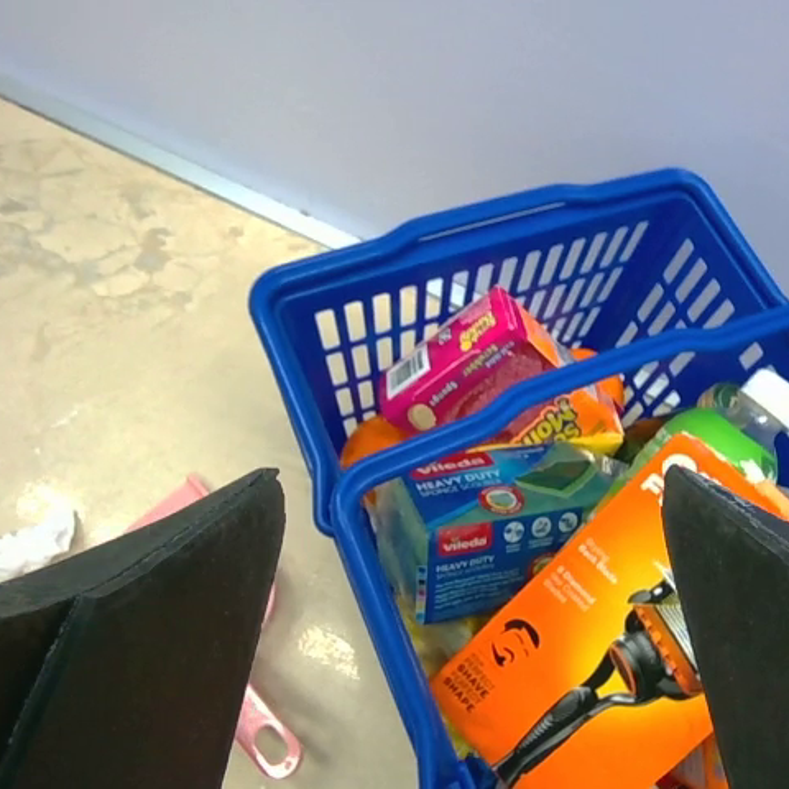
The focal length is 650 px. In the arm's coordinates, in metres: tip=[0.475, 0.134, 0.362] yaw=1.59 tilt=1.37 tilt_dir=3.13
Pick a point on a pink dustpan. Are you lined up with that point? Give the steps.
Pink dustpan: at (255, 719)
Going straight down, the gripper lands at: (390, 662)
Gap right in the picture ~ -0.081 m
Gap up in the picture ~ -0.039 m
Picture right, in the arm's axes = (cos(yaw), sin(yaw)) = (cos(1.59), sin(1.59)) = (-0.019, 1.000)
Picture up, in the arm's axes = (-sin(yaw), cos(yaw)) = (-1.000, -0.019)
Move = gap right * picture right + gap up * picture up = -0.081 * (-0.019, 1.000) + (-0.039) * (-1.000, -0.019) = (0.041, -0.080) m
Target = tip + move = (0.475, 0.134) + (0.041, -0.080) = (0.516, 0.054) m
Length of the move = sqrt(0.041**2 + (-0.080)**2) = 0.090 m
Lined up (within 0.02 m)? 0.090 >= 0.02, so no
